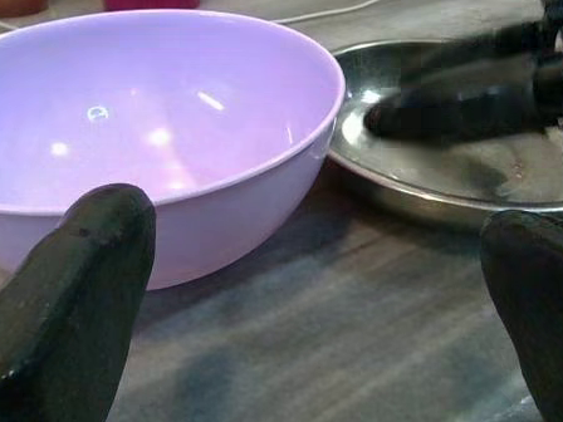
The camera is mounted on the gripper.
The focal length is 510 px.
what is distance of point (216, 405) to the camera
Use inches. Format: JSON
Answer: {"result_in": 5.6}
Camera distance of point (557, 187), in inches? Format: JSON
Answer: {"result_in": 8.5}
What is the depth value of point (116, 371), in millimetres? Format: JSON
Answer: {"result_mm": 83}
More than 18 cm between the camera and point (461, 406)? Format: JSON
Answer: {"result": false}
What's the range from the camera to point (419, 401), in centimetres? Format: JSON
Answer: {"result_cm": 14.4}
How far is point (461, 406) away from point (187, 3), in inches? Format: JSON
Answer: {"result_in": 15.1}
